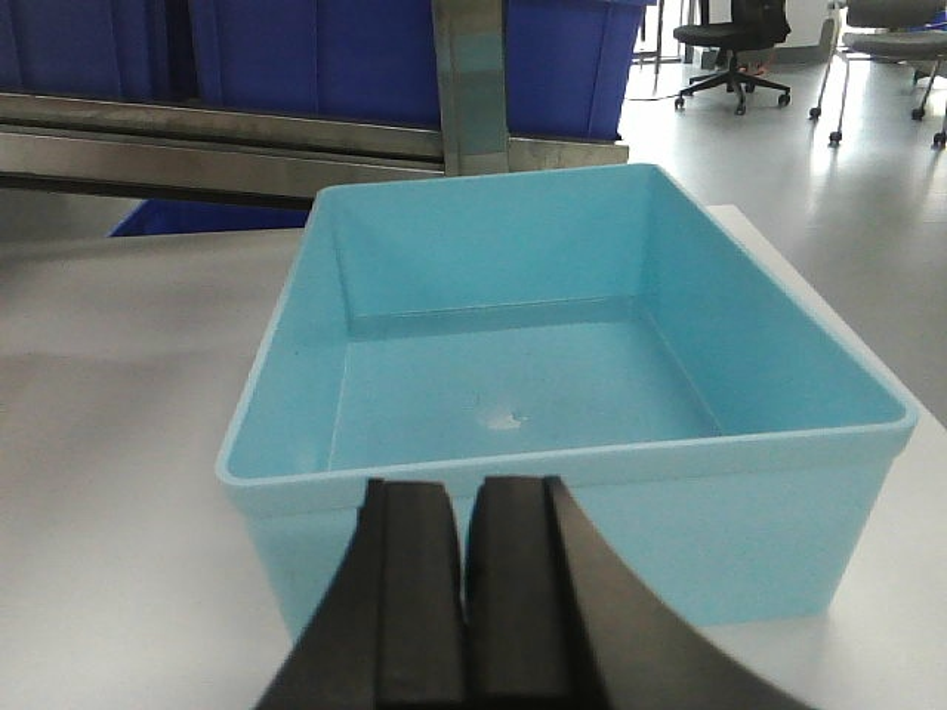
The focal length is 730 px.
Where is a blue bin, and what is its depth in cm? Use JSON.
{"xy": [567, 324], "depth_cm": 52.8}
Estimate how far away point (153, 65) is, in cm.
72.7
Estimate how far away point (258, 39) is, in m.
0.725
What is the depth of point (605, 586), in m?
0.083
